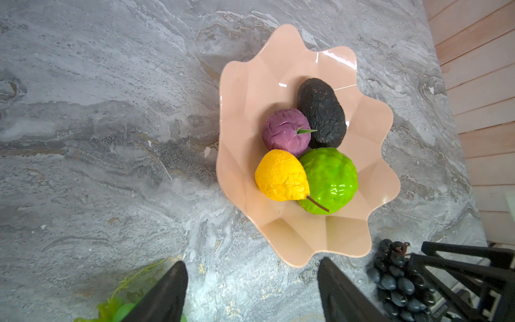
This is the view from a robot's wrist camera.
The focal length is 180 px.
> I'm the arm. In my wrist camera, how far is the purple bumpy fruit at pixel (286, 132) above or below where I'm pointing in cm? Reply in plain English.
The end-effector-frame vertical offset from the gripper line to the purple bumpy fruit at pixel (286, 132) comes out to 3.0 centimetres up.
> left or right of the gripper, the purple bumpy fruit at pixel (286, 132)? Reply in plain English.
To reach the purple bumpy fruit at pixel (286, 132), the hand has to go right.
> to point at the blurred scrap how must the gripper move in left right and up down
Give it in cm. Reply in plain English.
For a straight-on approach to the blurred scrap, shift the end effector 10.4 centimetres to the left and 7.5 centimetres down.
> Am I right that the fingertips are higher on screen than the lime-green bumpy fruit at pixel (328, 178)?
No.
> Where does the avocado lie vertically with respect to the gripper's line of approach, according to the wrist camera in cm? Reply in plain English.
For the arm to point straight at the avocado, its up/down shift in the gripper's own frame is 4.5 centimetres up.
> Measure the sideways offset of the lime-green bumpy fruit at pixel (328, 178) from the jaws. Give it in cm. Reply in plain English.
Compared with the fingertips, the lime-green bumpy fruit at pixel (328, 178) sits off to the side by 8.4 centimetres to the right.
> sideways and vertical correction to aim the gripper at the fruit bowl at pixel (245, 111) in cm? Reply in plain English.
For a straight-on approach to the fruit bowl, shift the end effector 0.6 centimetres to the left and 4.5 centimetres up.
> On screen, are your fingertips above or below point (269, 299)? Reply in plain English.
The fingertips appear above point (269, 299) in the image.
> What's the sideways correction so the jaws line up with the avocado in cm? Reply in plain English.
The off-center distance of the avocado from the gripper centerline is 8.6 centimetres to the right.
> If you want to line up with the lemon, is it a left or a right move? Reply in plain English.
Measured against the claw, the lemon lies right.
